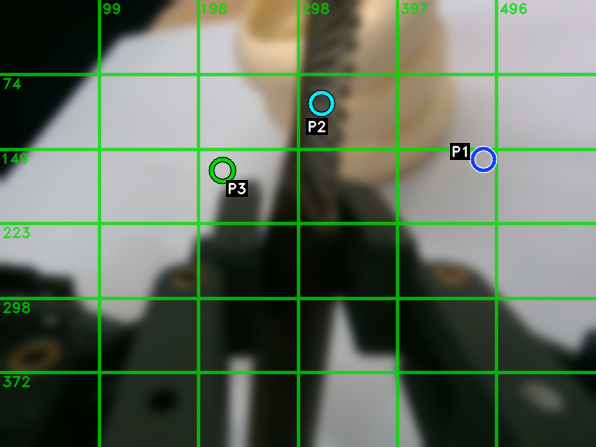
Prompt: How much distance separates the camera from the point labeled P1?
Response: 22.4 centimeters

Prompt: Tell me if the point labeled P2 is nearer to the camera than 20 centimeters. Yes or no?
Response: yes

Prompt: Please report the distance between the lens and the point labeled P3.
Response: 30.7 centimeters

